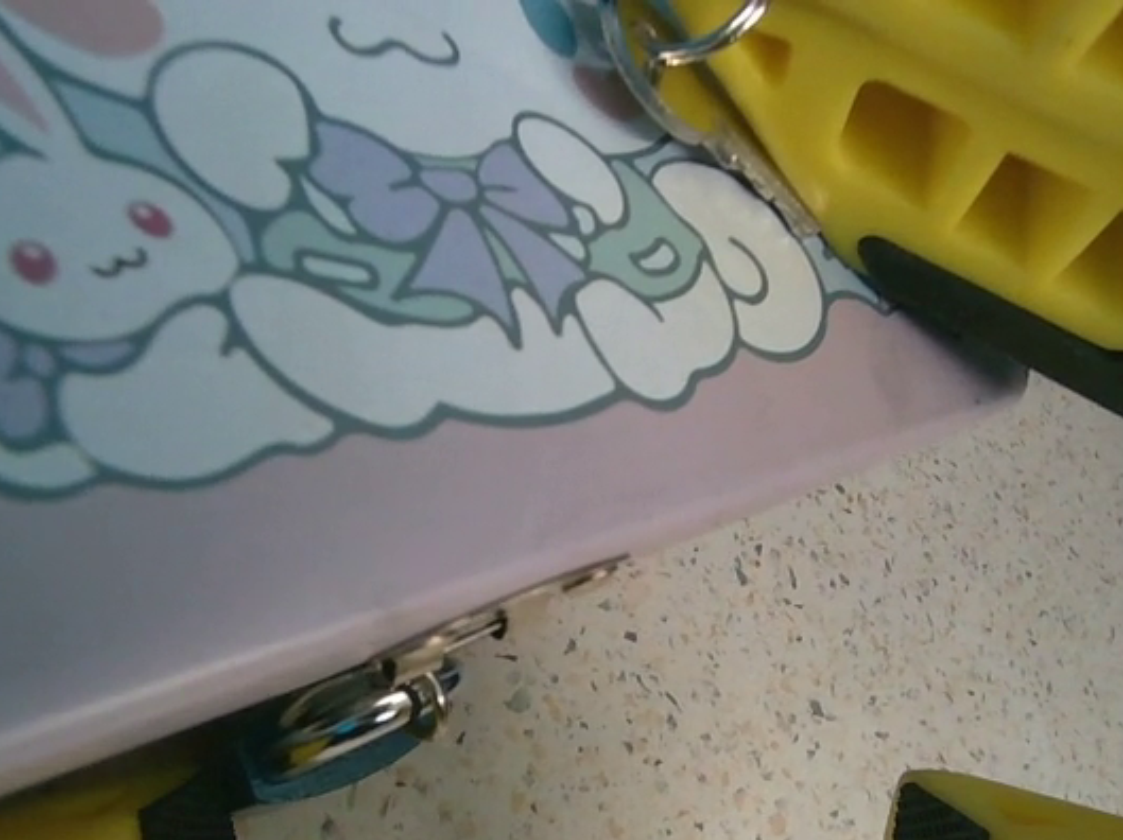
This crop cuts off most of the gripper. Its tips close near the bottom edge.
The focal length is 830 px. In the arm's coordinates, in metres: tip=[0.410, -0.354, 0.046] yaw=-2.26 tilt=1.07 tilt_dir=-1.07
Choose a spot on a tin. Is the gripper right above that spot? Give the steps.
Tin: at (565, 510)
Where the gripper would land: (427, 833)
Offset right in the image ~ -0.023 m (measured parallel to the ground, though from here the point appears right of the landing spot)
Offset up in the image ~ 0.016 m
Image right, in the arm's axes = (cos(yaw), sin(yaw)) = (cos(-2.26), sin(-2.26)) = (-0.636, -0.772)
Image up, in the arm's axes = (-sin(yaw), cos(yaw)) = (0.772, -0.636)
Move = offset right * image right + offset up * image up = -0.023 * (-0.636, -0.772) + 0.016 * (0.772, -0.636) = (0.027, 0.008) m
Goal = tip + move = (0.410, -0.354) + (0.027, 0.008) = (0.437, -0.346) m
Length of the move = sqrt(0.027**2 + 0.008**2) = 0.028 m
Lined up (within 0.02 m)? 0.028 >= 0.02, so no
